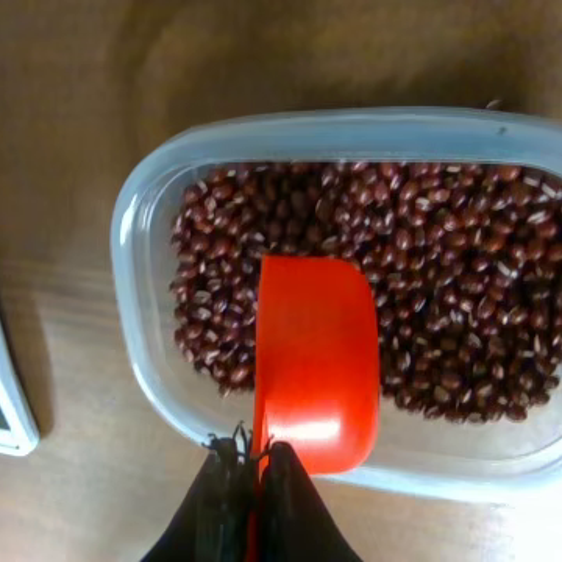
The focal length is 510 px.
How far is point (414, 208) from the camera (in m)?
0.174
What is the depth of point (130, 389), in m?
0.298
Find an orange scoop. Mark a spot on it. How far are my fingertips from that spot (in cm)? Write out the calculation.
Where the fingertips would meet: at (259, 465), depth ≈ 9.5 cm
Orange scoop: at (316, 337), depth ≈ 11.2 cm
Forward = object depth - fingertip depth = 11.2 - 9.5 = 1.7 cm
Right of the fingertips ≈ 1.2 cm
Down from the fingertips ≈ -2.2 cm
Distance = √(forward² + right² + down²) = √(1.7² + 1.2² + (-2.2)²) = 3.0 cm
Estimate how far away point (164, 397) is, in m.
0.189
